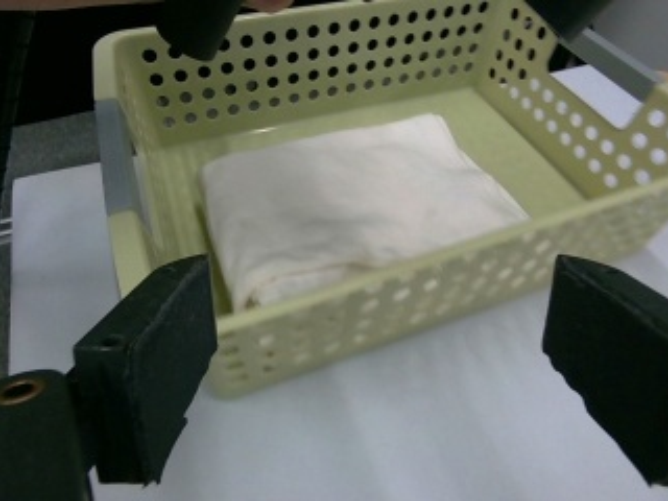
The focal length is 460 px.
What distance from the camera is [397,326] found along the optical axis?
0.221 meters

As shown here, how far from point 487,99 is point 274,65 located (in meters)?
0.178

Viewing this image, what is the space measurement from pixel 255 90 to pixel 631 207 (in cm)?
24.2

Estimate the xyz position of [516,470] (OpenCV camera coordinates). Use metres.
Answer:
(0.081, 0.098, 0.199)

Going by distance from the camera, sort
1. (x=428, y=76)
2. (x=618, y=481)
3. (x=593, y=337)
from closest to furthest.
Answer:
(x=593, y=337)
(x=618, y=481)
(x=428, y=76)

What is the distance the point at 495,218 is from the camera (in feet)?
0.842

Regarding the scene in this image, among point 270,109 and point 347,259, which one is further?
point 270,109

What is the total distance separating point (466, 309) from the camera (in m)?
0.238

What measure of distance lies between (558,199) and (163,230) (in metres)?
0.250

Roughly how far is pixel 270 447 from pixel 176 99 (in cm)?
22.7

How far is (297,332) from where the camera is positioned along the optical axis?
184 mm

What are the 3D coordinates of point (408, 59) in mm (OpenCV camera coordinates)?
(57, -147, 346)

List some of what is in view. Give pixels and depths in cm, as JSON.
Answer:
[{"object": "counter", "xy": [420, 439], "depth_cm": 20.7}, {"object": "basket", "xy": [441, 303], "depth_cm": 21.8}]

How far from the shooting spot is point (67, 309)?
0.246m

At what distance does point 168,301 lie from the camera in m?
0.077

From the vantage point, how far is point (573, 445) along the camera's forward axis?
206 mm

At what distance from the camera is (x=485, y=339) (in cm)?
24.0

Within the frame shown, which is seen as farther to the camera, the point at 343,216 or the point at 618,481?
the point at 343,216
